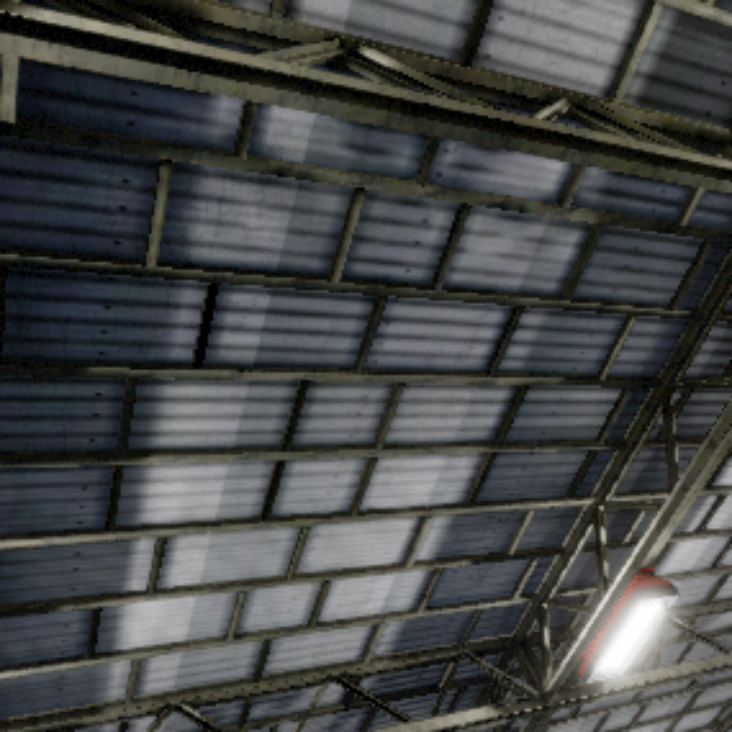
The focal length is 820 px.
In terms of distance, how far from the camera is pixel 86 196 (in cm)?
592

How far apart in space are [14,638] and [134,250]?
445 centimetres

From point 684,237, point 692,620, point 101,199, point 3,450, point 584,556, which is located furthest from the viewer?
point 692,620

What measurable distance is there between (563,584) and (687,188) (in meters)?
6.14

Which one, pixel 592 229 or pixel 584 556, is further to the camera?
pixel 584 556

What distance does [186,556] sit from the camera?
8.51 m

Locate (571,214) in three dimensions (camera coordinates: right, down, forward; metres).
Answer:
(1.86, -1.35, 7.13)

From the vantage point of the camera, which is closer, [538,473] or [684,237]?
[684,237]

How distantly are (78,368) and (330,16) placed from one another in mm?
3252

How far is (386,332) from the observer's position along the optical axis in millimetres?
7462

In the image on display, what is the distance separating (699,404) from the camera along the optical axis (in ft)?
31.7

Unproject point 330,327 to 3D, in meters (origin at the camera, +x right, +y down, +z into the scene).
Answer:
(-0.27, -0.34, 7.24)

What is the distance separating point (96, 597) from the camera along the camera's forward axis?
333 inches

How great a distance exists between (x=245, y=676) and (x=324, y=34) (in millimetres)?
7638

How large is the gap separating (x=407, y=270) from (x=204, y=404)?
2099 mm

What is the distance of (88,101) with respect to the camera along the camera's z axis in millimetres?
5529

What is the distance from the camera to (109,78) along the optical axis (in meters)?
5.47

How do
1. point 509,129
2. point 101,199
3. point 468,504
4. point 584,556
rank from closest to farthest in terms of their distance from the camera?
1. point 509,129
2. point 101,199
3. point 468,504
4. point 584,556

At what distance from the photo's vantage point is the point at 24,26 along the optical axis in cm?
408

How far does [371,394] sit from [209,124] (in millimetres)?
3032

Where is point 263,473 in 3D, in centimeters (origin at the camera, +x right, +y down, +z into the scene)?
(-93, 103, 812)

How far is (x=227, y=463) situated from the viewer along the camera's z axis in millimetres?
7891
